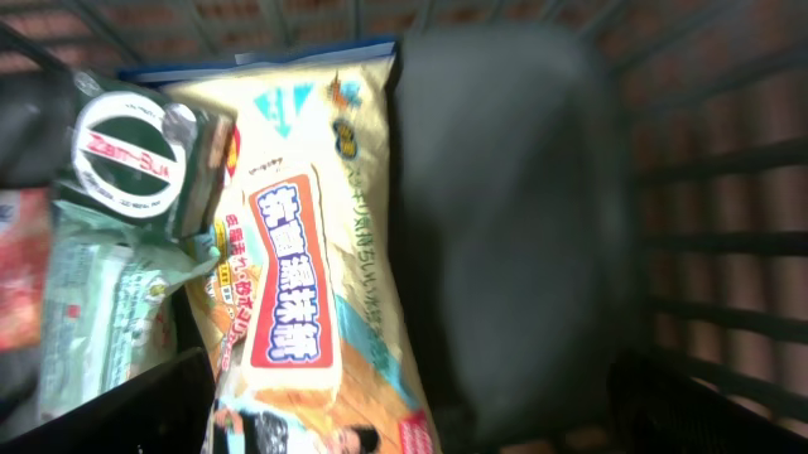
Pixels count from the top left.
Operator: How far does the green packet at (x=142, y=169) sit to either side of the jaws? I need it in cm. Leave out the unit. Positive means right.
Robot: -11.7
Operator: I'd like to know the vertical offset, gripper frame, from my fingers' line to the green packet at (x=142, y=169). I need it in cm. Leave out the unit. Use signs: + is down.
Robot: -1.6
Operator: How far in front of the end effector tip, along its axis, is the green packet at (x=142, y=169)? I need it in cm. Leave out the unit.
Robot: 10.2
